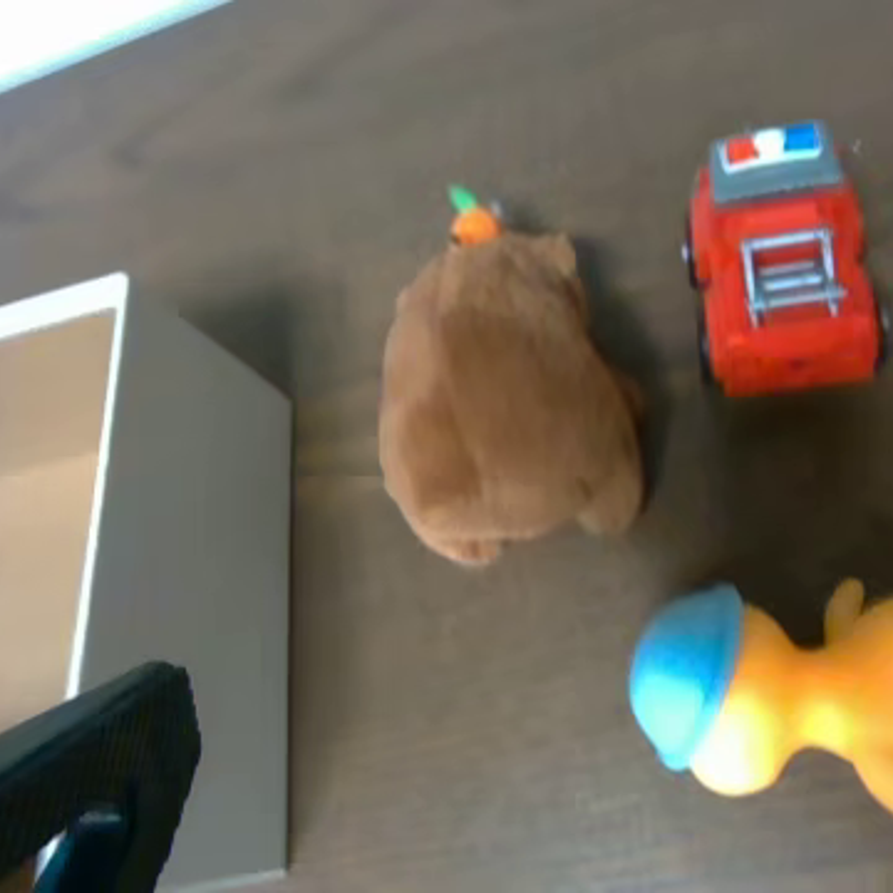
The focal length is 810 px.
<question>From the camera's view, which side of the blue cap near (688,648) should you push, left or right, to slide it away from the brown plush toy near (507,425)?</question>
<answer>left</answer>
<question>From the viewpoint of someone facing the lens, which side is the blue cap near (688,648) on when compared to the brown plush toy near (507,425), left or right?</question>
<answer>left</answer>
